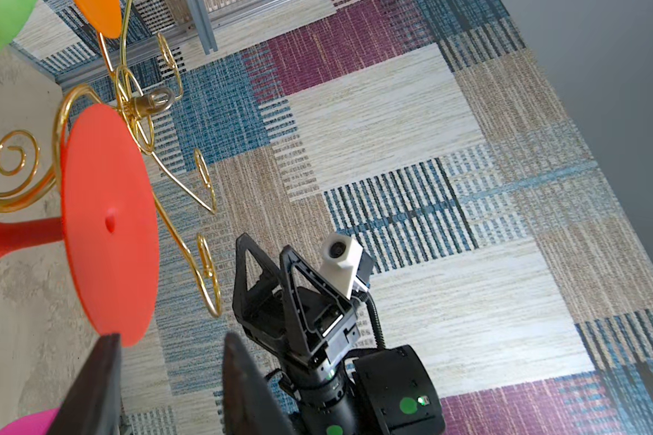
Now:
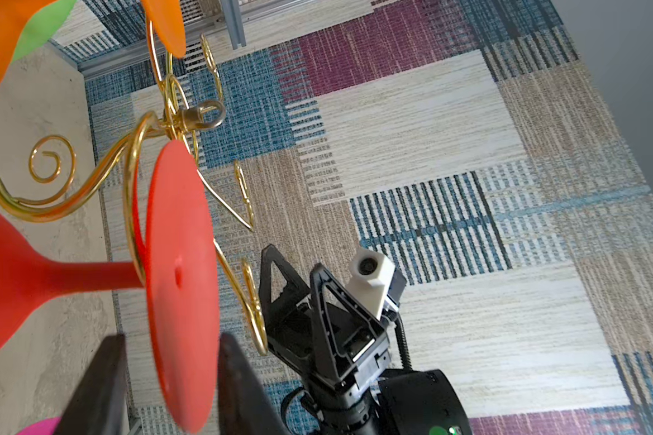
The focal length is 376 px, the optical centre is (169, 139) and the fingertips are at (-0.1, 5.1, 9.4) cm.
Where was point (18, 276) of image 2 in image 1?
out of view
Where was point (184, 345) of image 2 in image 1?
[116, 283]
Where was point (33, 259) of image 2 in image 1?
out of view
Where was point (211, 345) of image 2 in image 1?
[146, 282]
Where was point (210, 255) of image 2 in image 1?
[149, 208]
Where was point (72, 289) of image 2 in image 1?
[18, 246]
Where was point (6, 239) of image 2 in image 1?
out of view
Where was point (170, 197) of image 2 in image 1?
[92, 151]
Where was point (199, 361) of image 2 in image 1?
[133, 294]
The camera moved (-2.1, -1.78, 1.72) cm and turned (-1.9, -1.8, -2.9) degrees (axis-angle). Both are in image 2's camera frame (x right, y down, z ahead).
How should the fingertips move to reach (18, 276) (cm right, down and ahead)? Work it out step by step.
Same point in image 1: out of view, so can't triangulate
Estimated depth ≈ 12.4 cm
Right of the camera ≈ -5.0 cm
Down from the camera ≈ 4.2 cm
Offset = (right, down, depth) - fingertips = (-5.0, 4.2, 12.4) - (-0.1, 5.1, 9.4) = (-4.9, -0.9, 3.0) cm
Between the fingers? no
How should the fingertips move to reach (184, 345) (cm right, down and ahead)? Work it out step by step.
Same point in image 1: (116, 283)
Lens distortion: small
With the camera's turn undone = (116, 283) rotated by (1.9, 1.8, 2.9) degrees = (122, 266)
Disparity in y = 266 - 345 = -79 px
Pixels from centre = 266 - 139 = 127 px
Depth = (focal length · move down - pixels from centre · move ahead) / disparity = (376 · (-1.78) - 127 · 1.72) / (-79) = (-669.28 - 218.44) / (-79) = -887.72 / (-79) = 11.2 cm
Right of the camera ≈ 0.5 cm
Down from the camera ≈ 5.8 cm
Offset = (right, down, depth) - fingertips = (0.5, 5.8, 11.2) - (-0.1, 5.1, 9.4) = (0.6, 0.7, 1.8) cm
Between the fingers? maybe
